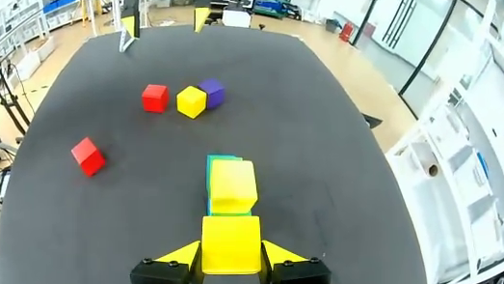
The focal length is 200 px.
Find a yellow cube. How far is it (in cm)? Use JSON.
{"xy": [230, 239], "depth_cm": 10.5}
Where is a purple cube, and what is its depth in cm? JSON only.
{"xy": [211, 87], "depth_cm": 27.9}
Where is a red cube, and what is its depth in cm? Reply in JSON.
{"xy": [85, 152], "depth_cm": 18.9}
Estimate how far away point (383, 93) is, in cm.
233.5
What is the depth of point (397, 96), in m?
2.493
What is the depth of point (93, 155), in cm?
19.5
